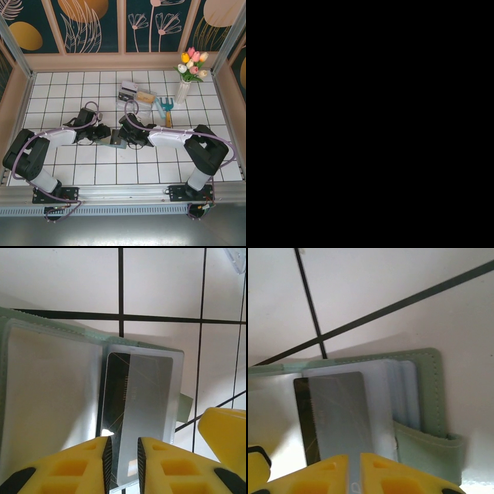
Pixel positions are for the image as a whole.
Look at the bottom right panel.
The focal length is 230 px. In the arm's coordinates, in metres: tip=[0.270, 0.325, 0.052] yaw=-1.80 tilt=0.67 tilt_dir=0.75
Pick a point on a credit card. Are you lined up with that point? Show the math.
Credit card: at (338, 413)
Going straight down, the gripper lands at: (386, 441)
Offset right in the image ≈ -0.029 m
Offset up in the image ≈ 0.011 m
Image right, in the arm's axes = (cos(yaw), sin(yaw)) = (cos(-1.80), sin(-1.80)) = (-0.227, -0.974)
Image up, in the arm's axes = (-sin(yaw), cos(yaw)) = (0.974, -0.227)
Move = offset right × image right + offset up × image up = -0.029 × (-0.227, -0.974) + 0.011 × (0.974, -0.227) = (0.017, 0.026) m
New position = tip + move = (0.270, 0.325) + (0.017, 0.026) = (0.287, 0.351) m
Length of the move = √(0.017² + 0.026²) = 0.031 m
Lined up (within 0.02 m)? 0.031 ≥ 0.02, so no
